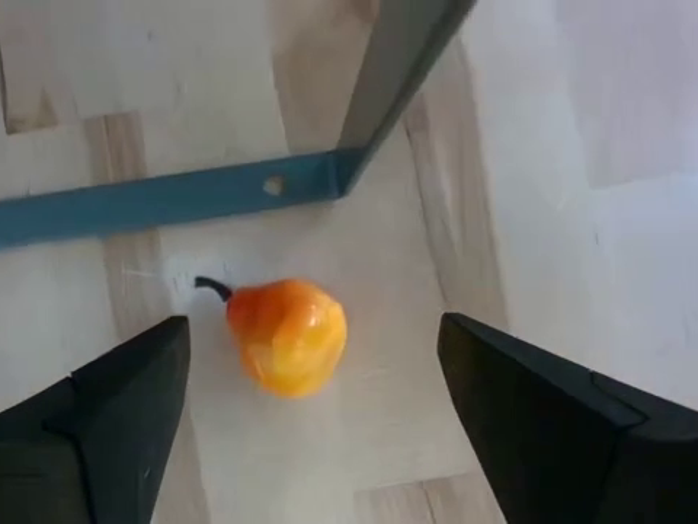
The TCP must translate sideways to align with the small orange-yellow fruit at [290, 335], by 0.9 cm left.
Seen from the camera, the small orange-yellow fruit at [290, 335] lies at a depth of 11.7 cm.
